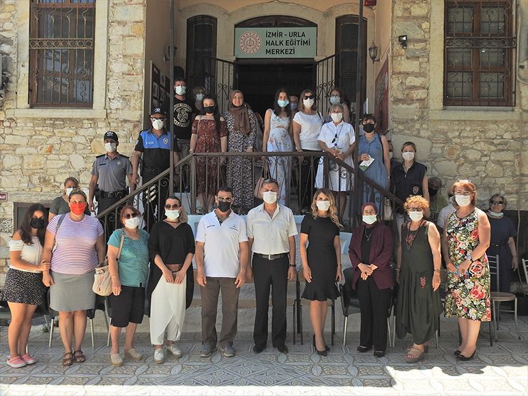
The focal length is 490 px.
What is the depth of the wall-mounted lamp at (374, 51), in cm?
800.0
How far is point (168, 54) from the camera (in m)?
8.320
